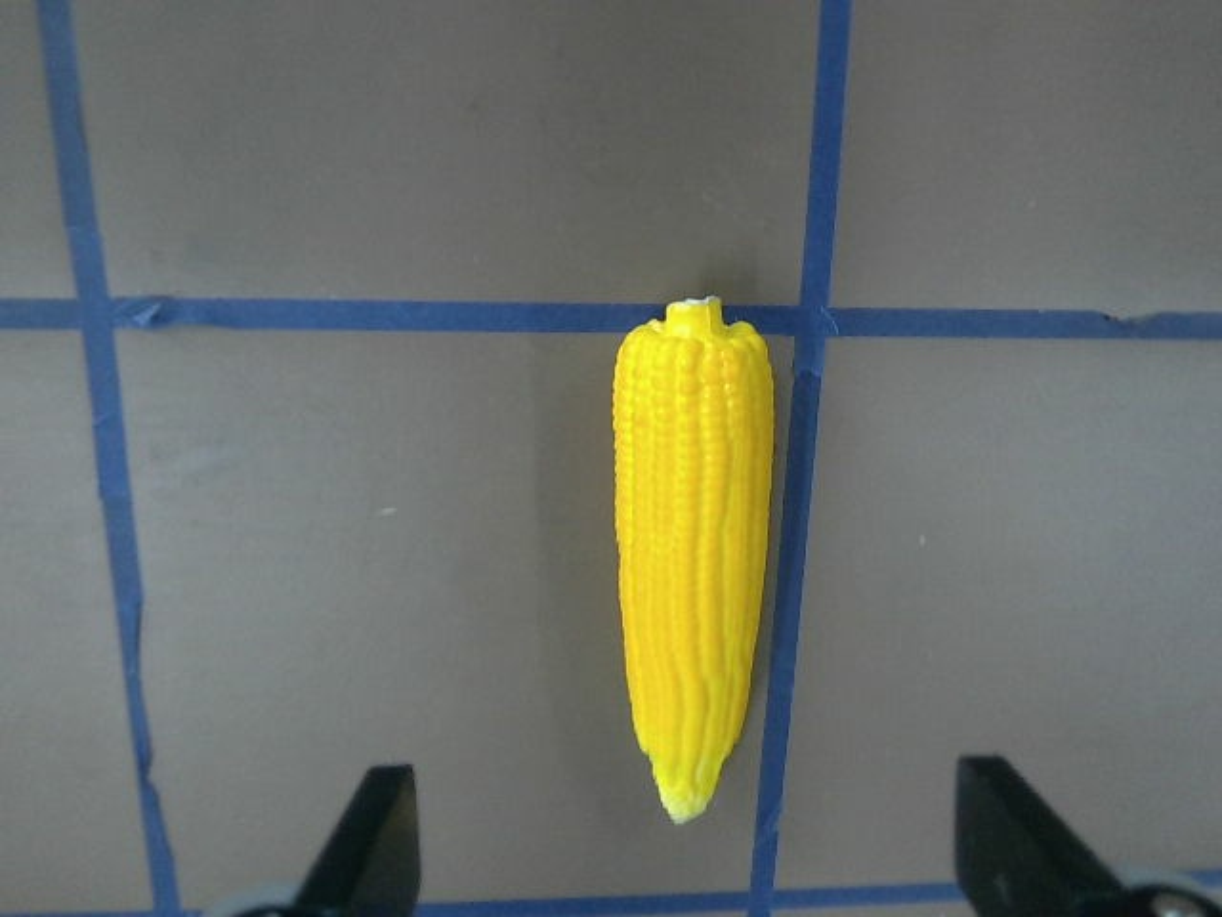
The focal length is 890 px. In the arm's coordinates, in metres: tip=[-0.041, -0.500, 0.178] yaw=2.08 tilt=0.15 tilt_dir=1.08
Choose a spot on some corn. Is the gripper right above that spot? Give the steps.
Corn: pixel (692, 575)
Where the gripper would land: (622, 553)
Offset right in the image ≈ 0.020 m
Offset up in the image ≈ -0.004 m
Image right, in the arm's axes = (cos(yaw), sin(yaw)) = (cos(2.08), sin(2.08)) = (-0.487, 0.873)
Image up, in the arm's axes = (-sin(yaw), cos(yaw)) = (-0.873, -0.487)
Move = offset right * image right + offset up * image up = 0.020 * (-0.487, 0.873) + (-0.004) * (-0.873, -0.487) = (-0.006, 0.019) m
New position = tip + move = (-0.041, -0.500) + (-0.006, 0.019) = (-0.047, -0.481) m
Distance to move = sqrt((-0.006)^2 + 0.019^2) = 0.01992 m
Lined up (within 0.02 m)? 0.01992 < 0.02, so yes
